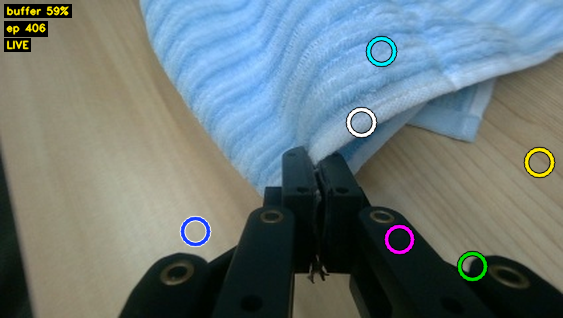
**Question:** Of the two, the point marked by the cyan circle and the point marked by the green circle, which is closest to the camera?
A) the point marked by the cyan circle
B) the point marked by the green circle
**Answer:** B)

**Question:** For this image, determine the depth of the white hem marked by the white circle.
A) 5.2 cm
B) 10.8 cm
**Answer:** B)

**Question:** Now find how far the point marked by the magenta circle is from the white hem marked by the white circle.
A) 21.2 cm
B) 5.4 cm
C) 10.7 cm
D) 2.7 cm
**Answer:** B)

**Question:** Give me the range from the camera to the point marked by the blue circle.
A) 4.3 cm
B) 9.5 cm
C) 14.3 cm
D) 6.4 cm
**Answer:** C)

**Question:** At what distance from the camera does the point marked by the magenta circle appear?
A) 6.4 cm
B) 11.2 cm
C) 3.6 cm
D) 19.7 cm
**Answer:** A)

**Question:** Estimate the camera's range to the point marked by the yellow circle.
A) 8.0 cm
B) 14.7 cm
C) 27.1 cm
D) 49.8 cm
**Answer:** B)

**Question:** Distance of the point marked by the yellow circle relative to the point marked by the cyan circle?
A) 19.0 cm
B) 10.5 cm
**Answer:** B)

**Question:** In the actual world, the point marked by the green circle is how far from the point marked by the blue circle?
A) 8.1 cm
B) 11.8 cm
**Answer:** B)

